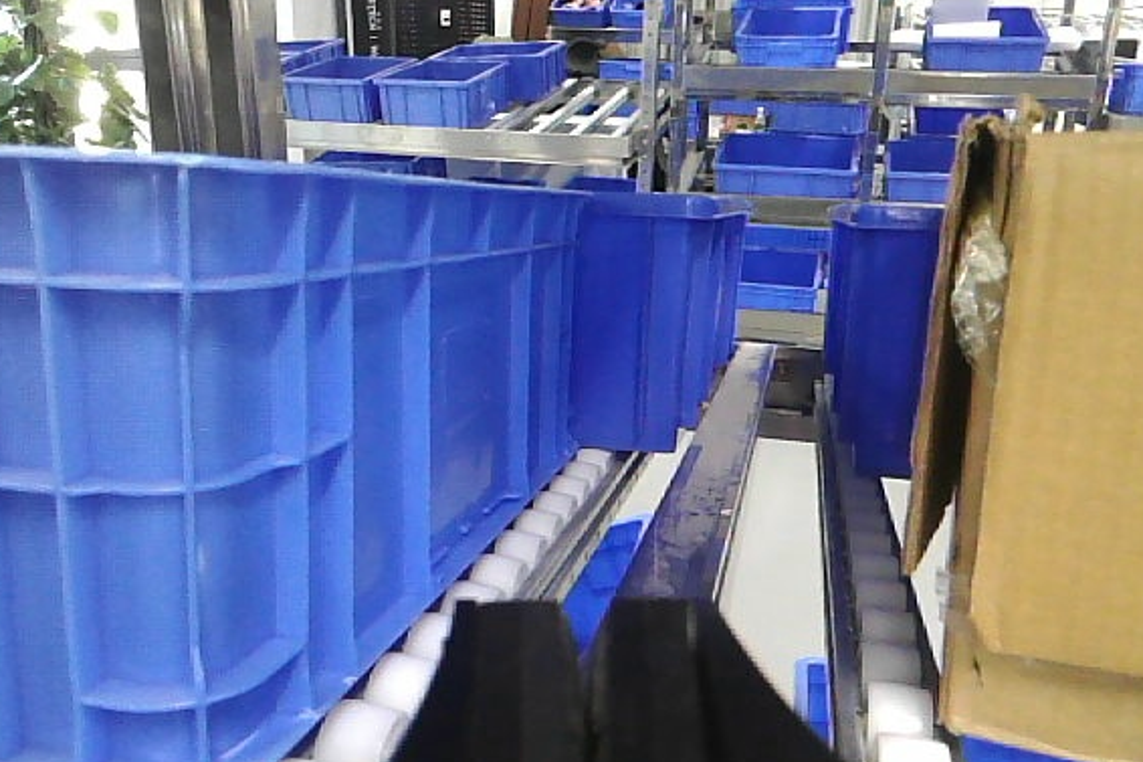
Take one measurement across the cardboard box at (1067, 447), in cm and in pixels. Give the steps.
Real size ≈ 19.3 cm
Opposite edges: (1067, 134), (1067, 754)
Size in the image = 754 − 134 = 620 px
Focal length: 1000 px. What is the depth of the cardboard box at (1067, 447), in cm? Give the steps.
Depth = focal length × real size / size in the image = 1000 × 19.3 / 620 = 31.1 cm
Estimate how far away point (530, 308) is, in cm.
50.6
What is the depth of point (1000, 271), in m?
0.301
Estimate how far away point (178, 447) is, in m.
0.250
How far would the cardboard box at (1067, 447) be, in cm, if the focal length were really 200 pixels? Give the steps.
Depth = focal length × real size / size in the image = 200 × 19.3 / 620 = 6.2 cm
